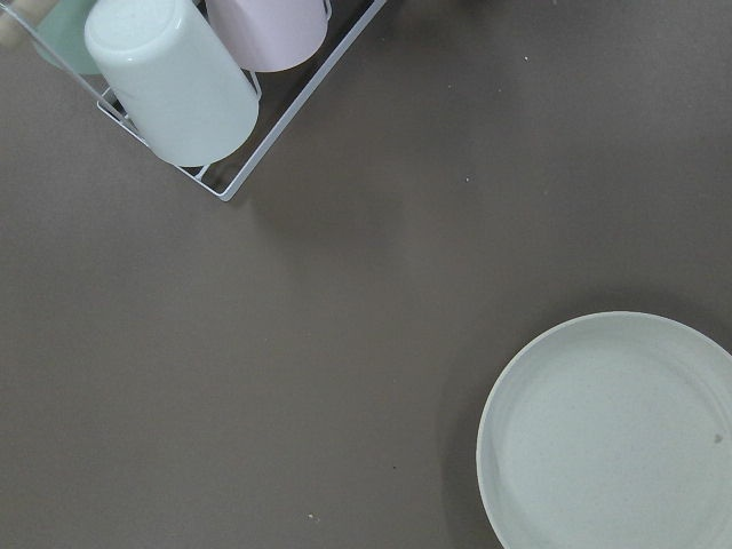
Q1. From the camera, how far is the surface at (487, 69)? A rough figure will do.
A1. 42 centimetres.

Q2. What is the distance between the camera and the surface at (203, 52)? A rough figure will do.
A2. About 28 centimetres.

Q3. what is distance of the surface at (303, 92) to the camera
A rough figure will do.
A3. Roughly 42 centimetres from the viewpoint.

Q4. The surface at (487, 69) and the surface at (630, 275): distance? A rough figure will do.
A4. I get 19 centimetres.

